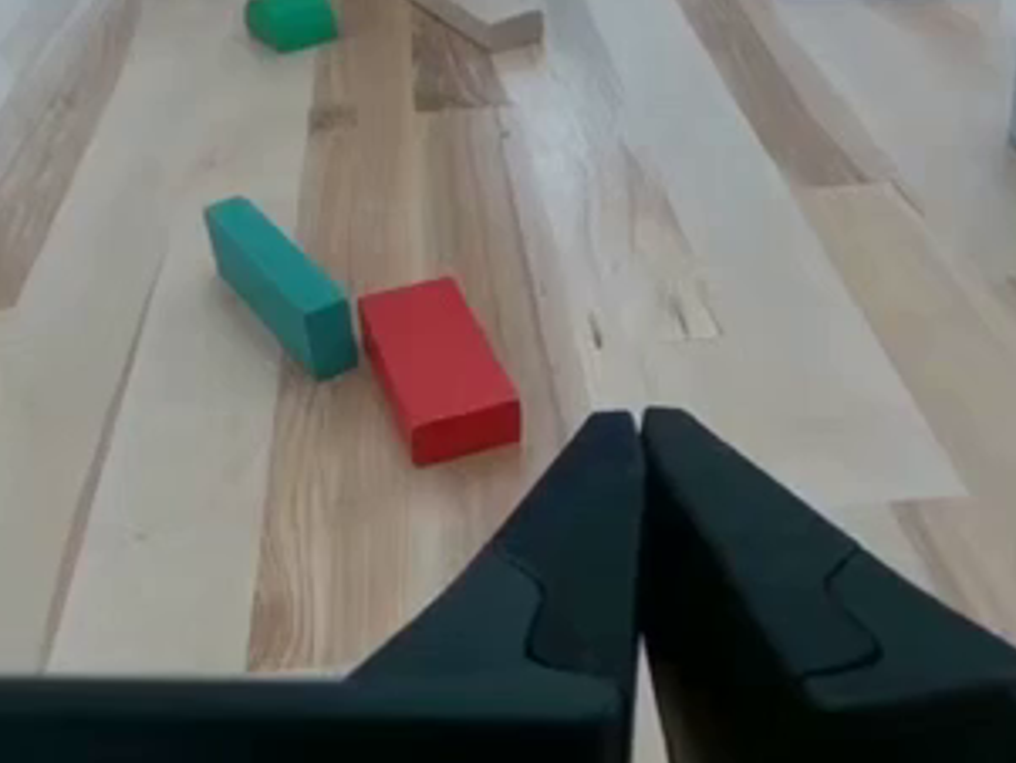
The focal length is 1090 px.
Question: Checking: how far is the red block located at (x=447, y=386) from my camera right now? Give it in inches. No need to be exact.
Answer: 11 in

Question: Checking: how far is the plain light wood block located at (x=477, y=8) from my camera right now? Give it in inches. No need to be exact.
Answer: 20 in

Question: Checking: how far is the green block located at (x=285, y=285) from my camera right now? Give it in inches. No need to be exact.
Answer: 12 in

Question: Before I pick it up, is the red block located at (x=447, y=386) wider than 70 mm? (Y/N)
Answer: N

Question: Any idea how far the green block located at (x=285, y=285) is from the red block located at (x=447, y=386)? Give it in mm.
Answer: 61 mm

